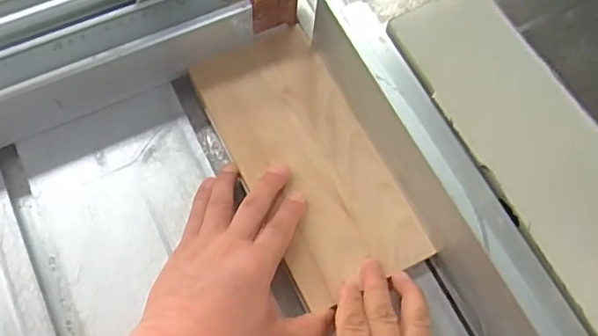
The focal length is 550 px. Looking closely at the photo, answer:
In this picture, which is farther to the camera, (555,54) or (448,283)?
(555,54)

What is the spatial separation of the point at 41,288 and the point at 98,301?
0.161 feet

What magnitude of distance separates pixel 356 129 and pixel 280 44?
0.354ft

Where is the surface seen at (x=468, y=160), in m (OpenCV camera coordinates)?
(0.132, -0.006, 0.431)

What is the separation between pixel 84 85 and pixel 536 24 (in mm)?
441

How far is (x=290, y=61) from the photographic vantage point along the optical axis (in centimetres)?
50.1

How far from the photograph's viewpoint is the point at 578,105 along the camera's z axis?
1.518 ft

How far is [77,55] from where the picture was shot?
0.431m

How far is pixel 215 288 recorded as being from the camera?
38.1 cm

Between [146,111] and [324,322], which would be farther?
[146,111]

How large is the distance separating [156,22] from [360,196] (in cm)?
21.8

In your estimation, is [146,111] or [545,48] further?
[545,48]

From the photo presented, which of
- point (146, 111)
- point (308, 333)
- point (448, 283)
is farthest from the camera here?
point (146, 111)

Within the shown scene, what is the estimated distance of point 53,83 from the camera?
0.438 metres

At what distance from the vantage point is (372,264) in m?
0.431

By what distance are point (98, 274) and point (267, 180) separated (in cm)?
15.1

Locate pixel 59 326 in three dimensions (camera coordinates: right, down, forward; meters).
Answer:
(-0.186, 0.123, 0.427)

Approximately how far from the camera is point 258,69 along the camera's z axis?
19.45 inches

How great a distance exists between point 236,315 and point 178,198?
123 millimetres

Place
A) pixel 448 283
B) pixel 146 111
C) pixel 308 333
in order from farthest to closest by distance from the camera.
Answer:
pixel 146 111
pixel 448 283
pixel 308 333

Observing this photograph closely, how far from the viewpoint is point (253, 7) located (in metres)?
0.467

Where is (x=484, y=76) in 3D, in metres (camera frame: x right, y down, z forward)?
(0.156, -0.077, 0.462)

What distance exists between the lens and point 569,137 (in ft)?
1.473
